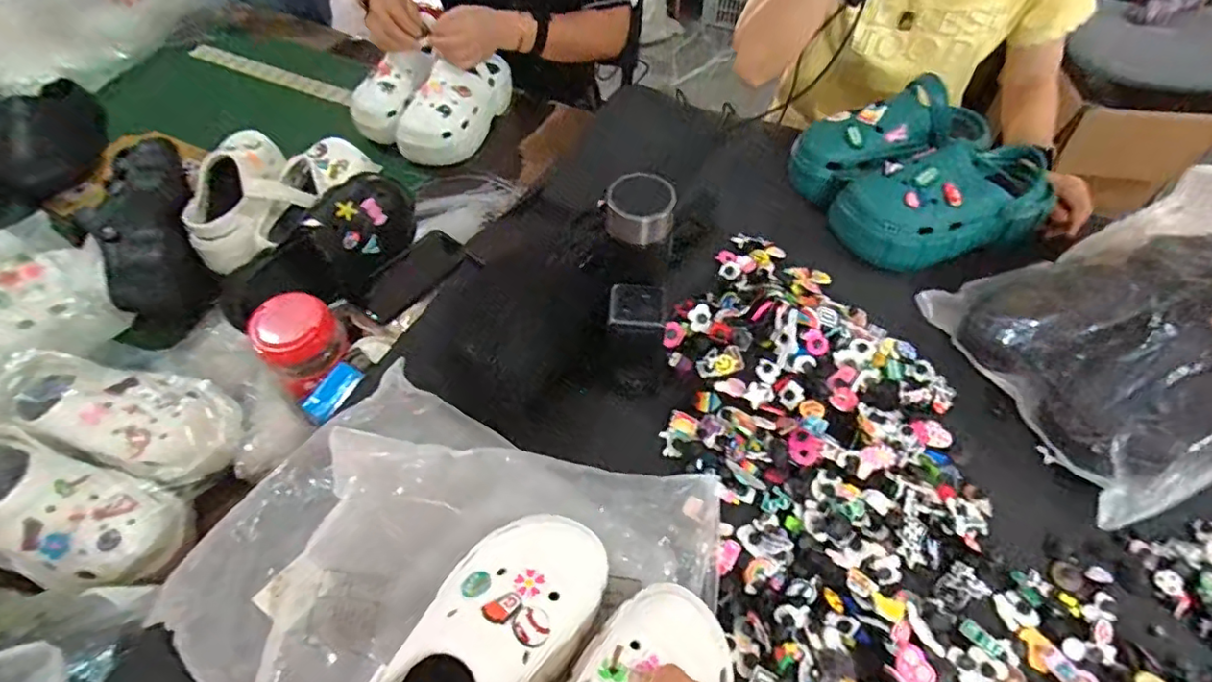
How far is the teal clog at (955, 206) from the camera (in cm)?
70.2
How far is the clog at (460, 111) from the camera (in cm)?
102.0
